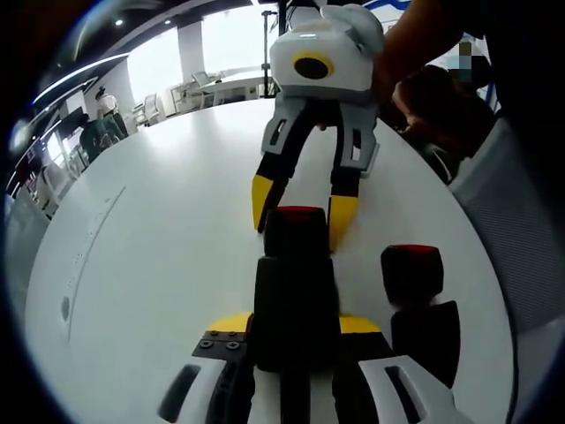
Prompt: Quick one: depth of the surface at 178,87? In meters, please.
Response: The camera sees the surface at 178,87 at a depth of 2.939 m.

Prompt: delta depth the surface at 186,120 vs the surface at 197,276? In meters, please.
Response: In this image, the surface at 186,120 is behind the surface at 197,276 by roughly 0.326 m.

Prompt: How long would a straight line from the surface at 231,169 to the surface at 197,276 be? In meters, please.
Response: The actual distance between the surface at 231,169 and the surface at 197,276 is close to 0.154 m.

